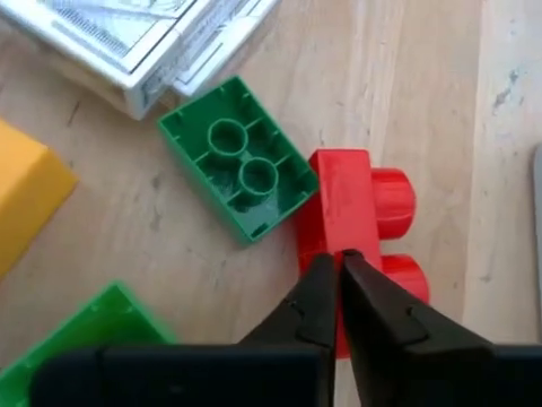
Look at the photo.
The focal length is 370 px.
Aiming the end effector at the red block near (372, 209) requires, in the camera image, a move up.
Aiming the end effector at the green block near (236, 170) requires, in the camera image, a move up.
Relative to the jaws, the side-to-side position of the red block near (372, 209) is 0.9 cm to the right.
